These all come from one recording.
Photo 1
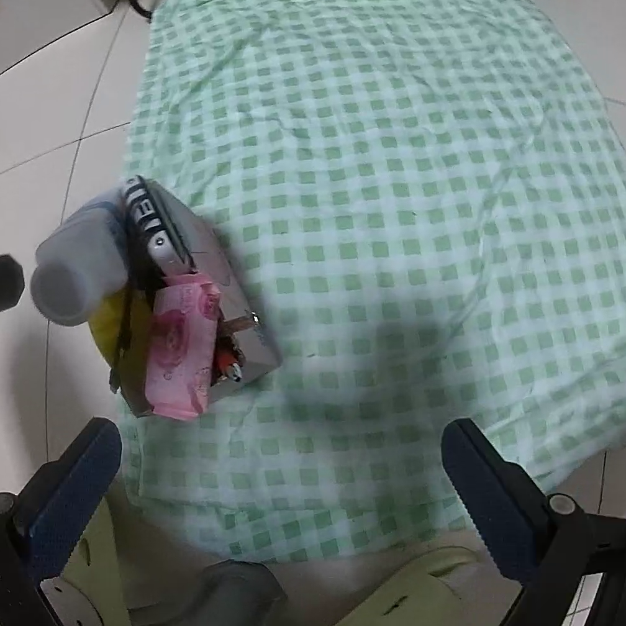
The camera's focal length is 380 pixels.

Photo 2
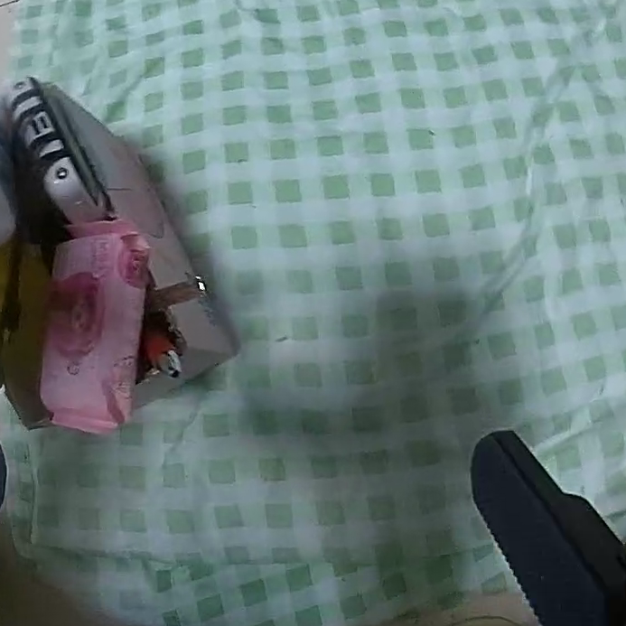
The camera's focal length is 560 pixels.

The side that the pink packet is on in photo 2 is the left.
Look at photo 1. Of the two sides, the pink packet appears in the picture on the left.
